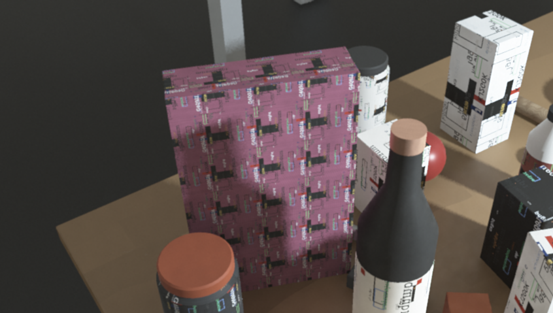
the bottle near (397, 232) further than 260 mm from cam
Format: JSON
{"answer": true}
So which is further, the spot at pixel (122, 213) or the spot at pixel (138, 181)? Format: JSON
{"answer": "spot at pixel (138, 181)"}
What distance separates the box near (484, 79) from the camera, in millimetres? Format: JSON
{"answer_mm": 896}
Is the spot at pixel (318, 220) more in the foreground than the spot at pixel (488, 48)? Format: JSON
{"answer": true}
